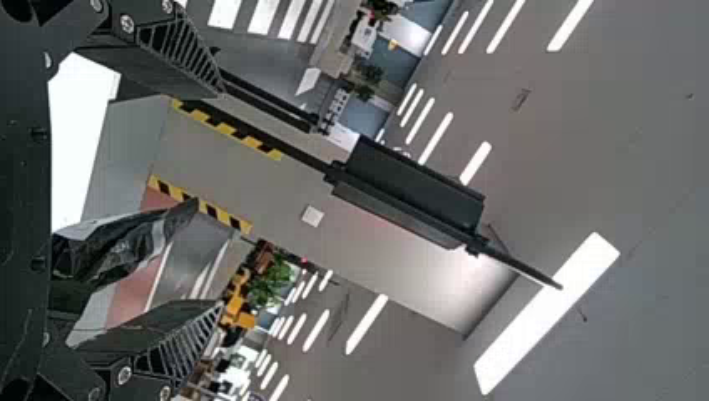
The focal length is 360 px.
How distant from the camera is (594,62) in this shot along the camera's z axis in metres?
2.954

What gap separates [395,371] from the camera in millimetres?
3669

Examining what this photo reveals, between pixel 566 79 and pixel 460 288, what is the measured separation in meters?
2.184

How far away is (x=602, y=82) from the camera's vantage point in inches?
107.82

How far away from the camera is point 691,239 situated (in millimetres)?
1602

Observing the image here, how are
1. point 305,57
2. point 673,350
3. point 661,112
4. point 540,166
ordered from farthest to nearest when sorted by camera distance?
point 305,57
point 540,166
point 661,112
point 673,350

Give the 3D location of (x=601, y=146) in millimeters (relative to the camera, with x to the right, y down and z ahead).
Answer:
(1666, -356, 2434)

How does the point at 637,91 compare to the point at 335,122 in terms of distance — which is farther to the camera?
the point at 335,122

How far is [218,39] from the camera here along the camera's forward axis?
248.8cm

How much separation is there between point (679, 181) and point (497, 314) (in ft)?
4.461

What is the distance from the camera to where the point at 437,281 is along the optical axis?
2.602 m

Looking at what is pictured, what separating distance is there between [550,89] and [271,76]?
2.998m

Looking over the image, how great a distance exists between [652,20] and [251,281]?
359.46 inches

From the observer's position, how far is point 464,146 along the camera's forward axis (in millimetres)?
4952

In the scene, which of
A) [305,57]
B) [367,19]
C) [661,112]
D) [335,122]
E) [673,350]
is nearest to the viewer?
[673,350]

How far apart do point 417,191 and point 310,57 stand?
4909mm

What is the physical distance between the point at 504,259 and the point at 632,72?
182.9cm

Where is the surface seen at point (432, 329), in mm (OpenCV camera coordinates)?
(720, 1233, 3381)

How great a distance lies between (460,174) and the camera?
4.586 m

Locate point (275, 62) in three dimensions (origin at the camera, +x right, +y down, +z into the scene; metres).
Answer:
(-0.909, -1.544, 4.091)

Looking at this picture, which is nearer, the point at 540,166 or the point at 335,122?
the point at 540,166

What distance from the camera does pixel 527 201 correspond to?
2952 mm
